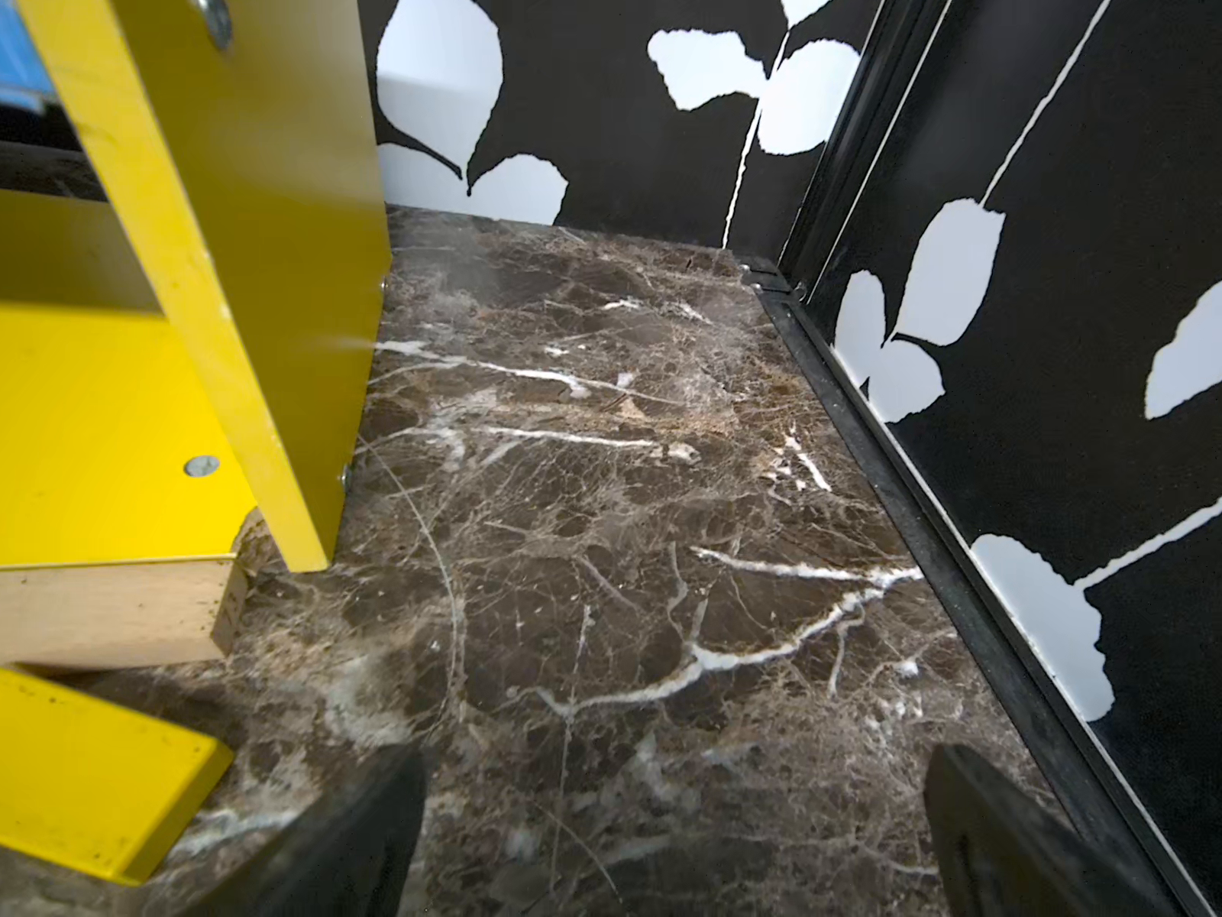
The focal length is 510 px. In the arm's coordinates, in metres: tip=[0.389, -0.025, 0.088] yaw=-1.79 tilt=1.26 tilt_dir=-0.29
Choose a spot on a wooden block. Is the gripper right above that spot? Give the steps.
Wooden block: pixel (121, 616)
Spot straight below the gripper: (612, 859)
Gap right in the picture ≈ -0.146 m
Gap up in the picture ≈ 0.042 m
Picture right, in the arm's axes = (cos(yaw), sin(yaw)) = (cos(-1.79), sin(-1.79)) = (-0.217, -0.976)
Picture up, in the arm's axes = (-sin(yaw), cos(yaw)) = (0.976, -0.217)
Move = gap right * picture right + gap up * picture up = -0.146 * (-0.217, -0.976) + 0.042 * (0.976, -0.217) = (0.073, 0.133) m
New position = tip + move = (0.389, -0.025) + (0.073, 0.133) = (0.462, 0.108) m
Length of the move = sqrt(0.073^2 + 0.133^2) = 0.152 m
Lined up (within 0.02 m)? 0.152 >= 0.02, so no
